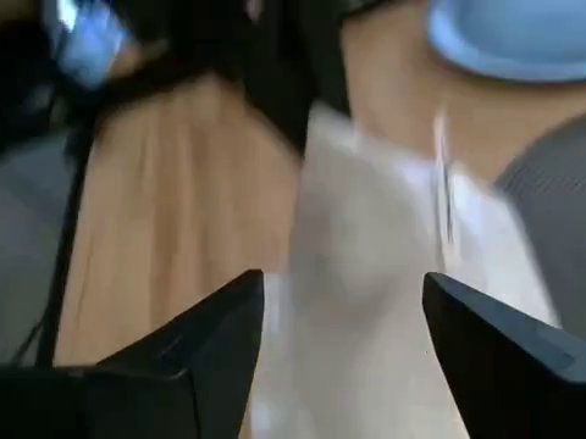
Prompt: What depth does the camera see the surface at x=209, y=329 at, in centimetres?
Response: 6.9 cm

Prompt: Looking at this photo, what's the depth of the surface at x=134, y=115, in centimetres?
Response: 59.7 cm

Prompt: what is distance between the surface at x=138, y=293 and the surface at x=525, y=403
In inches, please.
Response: 14.9 in

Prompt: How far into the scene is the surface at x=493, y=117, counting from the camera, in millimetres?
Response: 389 mm

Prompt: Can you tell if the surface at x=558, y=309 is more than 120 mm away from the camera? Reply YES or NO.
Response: YES

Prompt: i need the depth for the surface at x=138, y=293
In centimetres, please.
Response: 39.0 cm

